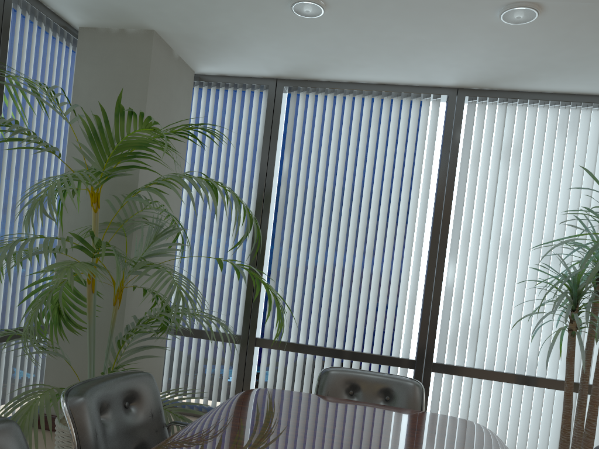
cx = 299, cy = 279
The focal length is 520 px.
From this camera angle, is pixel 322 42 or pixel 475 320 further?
pixel 475 320

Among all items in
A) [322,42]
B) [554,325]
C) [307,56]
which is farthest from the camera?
[554,325]

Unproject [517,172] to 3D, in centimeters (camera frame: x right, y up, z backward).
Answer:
(179, 88, -421)

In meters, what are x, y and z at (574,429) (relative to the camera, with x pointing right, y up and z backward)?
(1.89, -1.04, -3.55)

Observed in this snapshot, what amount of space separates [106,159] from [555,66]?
3.07 meters

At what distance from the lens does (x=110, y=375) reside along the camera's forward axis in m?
2.45

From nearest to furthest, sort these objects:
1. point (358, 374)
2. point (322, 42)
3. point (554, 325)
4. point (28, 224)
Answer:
point (28, 224) < point (358, 374) < point (322, 42) < point (554, 325)

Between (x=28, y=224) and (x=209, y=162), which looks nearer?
(x=28, y=224)

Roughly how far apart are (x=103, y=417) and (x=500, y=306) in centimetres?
324

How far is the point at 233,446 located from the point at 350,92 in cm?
339

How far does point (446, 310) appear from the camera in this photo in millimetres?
4343

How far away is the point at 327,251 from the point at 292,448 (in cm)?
271

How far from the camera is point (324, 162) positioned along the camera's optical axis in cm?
449

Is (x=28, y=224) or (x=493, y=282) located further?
(x=493, y=282)

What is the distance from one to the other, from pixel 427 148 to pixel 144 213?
94.1 inches

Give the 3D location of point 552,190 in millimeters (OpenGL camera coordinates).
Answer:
(2058, 725, -4197)

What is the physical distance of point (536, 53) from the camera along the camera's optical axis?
3434mm

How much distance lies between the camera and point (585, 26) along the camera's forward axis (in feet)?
9.90

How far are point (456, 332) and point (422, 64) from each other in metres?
2.14

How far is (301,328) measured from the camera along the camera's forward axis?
4573mm

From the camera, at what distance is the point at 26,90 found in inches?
116

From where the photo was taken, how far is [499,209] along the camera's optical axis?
4256mm

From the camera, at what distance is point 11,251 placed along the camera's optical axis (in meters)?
2.41
